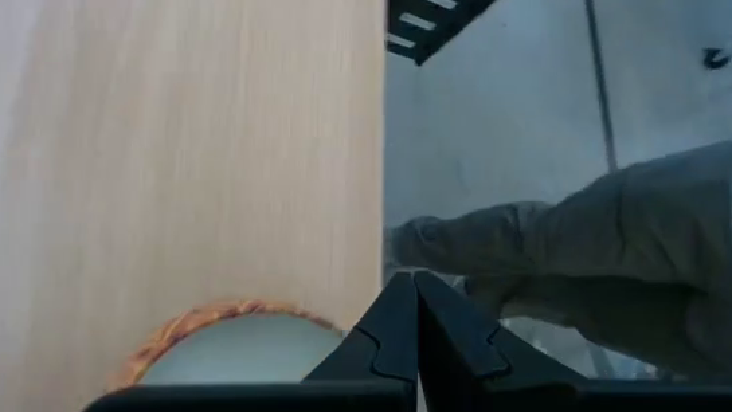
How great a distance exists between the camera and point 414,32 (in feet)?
1.902

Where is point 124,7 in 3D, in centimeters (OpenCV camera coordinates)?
(-7.4, -6.1, 13.3)

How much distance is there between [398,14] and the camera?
548 mm

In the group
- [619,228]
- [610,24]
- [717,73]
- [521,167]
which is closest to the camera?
[619,228]

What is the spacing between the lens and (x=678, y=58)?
250.5 centimetres

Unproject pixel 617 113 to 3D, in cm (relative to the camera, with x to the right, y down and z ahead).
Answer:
(119.7, -44.1, 205.9)

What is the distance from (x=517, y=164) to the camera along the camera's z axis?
1.651 m

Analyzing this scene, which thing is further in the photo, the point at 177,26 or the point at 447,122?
the point at 447,122

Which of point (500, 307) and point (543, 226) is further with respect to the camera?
point (500, 307)

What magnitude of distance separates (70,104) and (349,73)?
92 mm

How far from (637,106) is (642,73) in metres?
0.254

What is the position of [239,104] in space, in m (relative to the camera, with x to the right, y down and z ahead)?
(-0.041, -0.033, 0.143)

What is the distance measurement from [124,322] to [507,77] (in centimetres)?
184.2

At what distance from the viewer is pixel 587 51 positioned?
2083 mm

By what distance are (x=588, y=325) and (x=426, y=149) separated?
0.747m

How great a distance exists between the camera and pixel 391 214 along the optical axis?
133.4cm

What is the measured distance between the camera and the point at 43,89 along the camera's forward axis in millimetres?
117

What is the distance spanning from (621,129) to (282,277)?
2.295 m

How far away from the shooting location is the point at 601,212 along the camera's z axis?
2.680ft

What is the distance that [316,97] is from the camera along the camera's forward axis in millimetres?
158

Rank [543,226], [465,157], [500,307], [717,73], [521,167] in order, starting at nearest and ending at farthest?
[543,226], [500,307], [465,157], [521,167], [717,73]

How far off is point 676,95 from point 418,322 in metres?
2.932

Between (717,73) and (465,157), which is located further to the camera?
(717,73)
